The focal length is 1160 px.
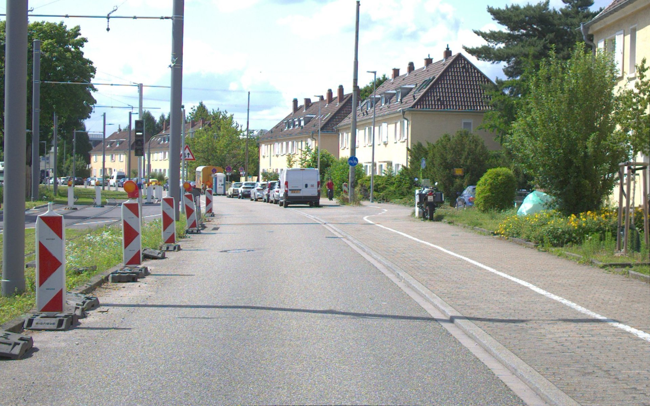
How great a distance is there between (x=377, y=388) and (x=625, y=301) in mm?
6865

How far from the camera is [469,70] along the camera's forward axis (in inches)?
3090

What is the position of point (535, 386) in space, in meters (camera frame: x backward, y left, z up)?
(-8.76, -1.61, -1.41)

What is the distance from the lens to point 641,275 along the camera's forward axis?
1820 centimetres

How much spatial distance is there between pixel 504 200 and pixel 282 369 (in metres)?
33.9

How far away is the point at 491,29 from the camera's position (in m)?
75.9

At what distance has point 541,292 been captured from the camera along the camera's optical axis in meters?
15.8

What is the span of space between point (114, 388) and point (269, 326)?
11.6ft

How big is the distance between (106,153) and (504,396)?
5.67 m

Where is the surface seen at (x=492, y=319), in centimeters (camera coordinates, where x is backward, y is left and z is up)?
(-1266, -185, -131)

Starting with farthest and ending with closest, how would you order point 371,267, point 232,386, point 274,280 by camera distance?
1. point 371,267
2. point 274,280
3. point 232,386

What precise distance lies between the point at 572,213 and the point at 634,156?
192 cm

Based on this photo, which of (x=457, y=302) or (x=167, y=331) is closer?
(x=167, y=331)

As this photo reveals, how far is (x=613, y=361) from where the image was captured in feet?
32.1

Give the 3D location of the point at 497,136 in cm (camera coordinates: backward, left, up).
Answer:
(-7736, -1167, 415)

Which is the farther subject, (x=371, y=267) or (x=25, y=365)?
(x=371, y=267)

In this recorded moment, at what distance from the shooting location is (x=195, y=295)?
15.2m

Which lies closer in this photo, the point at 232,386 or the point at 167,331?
the point at 232,386

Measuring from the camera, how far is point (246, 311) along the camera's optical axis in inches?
519

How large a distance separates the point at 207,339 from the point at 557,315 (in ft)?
14.1

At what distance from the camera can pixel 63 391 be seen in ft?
27.5

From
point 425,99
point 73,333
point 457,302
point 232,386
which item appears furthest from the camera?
point 425,99

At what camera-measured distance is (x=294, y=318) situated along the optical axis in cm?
1254
